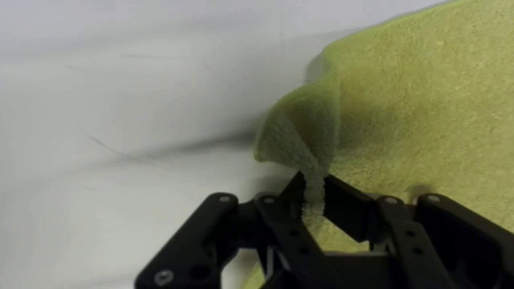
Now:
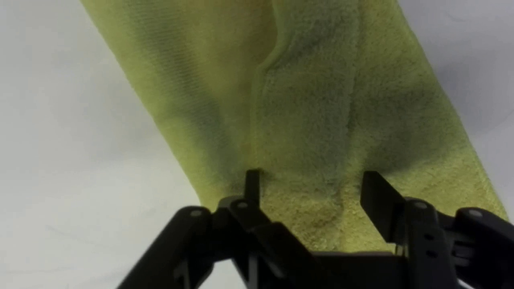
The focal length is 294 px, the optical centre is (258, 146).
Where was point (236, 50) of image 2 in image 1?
out of view
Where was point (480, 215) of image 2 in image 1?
on the gripper
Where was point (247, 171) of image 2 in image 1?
moved
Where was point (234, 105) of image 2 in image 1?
out of view
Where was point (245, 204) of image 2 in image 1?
on the gripper
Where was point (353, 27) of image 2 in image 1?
out of view
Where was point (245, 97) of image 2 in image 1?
out of view
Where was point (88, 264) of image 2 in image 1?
out of view
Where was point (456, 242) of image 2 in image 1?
on the gripper
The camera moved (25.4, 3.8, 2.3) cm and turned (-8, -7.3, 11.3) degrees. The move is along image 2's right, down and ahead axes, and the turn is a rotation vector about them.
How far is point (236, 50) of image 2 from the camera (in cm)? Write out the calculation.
Same point in image 1: out of view, so can't triangulate
Depth by eye ~ 15.0 cm
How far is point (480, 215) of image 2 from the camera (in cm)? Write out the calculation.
Same point in image 1: it moves with the camera, so can't triangulate
Depth by eye ~ 11.4 cm
